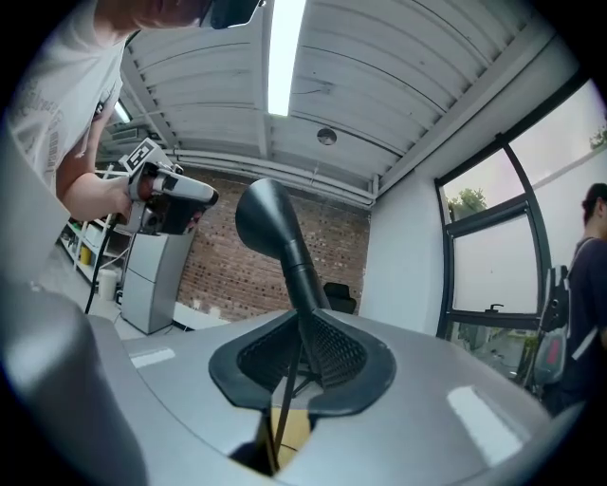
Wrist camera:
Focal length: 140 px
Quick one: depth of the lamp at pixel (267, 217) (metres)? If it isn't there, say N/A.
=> 0.20 m
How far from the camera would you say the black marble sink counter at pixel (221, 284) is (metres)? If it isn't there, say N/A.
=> N/A
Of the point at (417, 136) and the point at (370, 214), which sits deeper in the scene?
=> the point at (370, 214)
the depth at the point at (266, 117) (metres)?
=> 1.33 m
